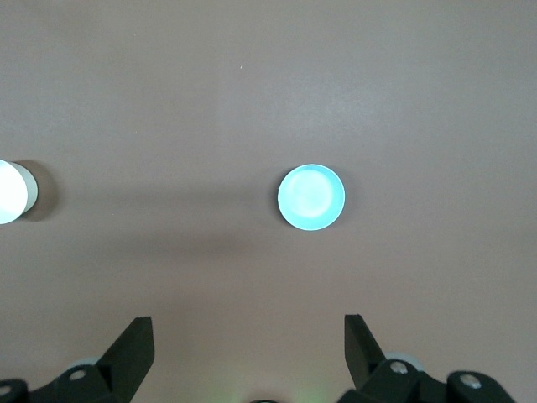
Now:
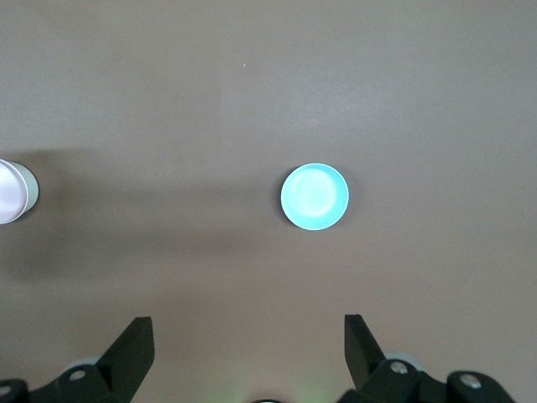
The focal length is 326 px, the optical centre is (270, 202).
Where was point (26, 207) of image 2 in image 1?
[25, 207]
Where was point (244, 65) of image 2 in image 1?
[241, 67]
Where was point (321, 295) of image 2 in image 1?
[318, 296]
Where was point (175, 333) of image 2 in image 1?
[173, 334]
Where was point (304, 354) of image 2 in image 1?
[302, 355]
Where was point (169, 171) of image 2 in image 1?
[167, 172]
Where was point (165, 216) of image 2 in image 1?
[163, 217]
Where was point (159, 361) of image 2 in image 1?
[157, 362]
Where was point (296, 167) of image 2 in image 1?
[293, 168]
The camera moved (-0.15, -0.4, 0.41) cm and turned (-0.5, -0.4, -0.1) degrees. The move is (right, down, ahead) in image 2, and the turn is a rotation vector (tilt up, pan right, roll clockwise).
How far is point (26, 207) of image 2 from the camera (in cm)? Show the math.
Match in image 1: (25, 207)
Lens distortion: small
Without the rotation = (25, 207) rotated by (0.5, 0.4, 0.1) degrees = (29, 204)
Shift in x = 29 − 26 = 3 px, too small to triangulate
Depth by eye ≈ 57.7 cm
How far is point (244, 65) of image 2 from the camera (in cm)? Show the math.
Match in image 1: (241, 67)
Lens distortion: small
Without the rotation = (241, 67) rotated by (0.5, 0.4, 0.1) degrees = (243, 64)
Shift in x = 243 − 244 = -1 px, too small to triangulate
Depth by eye ≈ 57.1 cm
